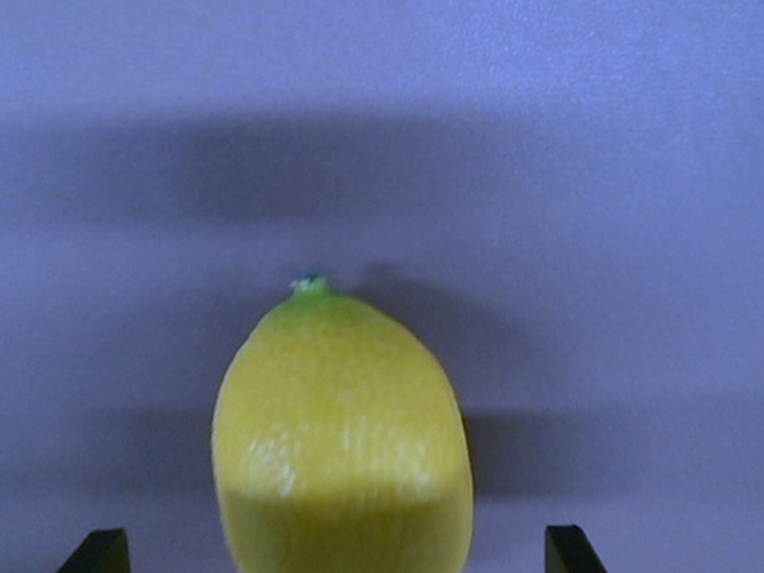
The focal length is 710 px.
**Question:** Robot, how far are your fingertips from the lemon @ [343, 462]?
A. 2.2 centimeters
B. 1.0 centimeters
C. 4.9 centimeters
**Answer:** A. 2.2 centimeters

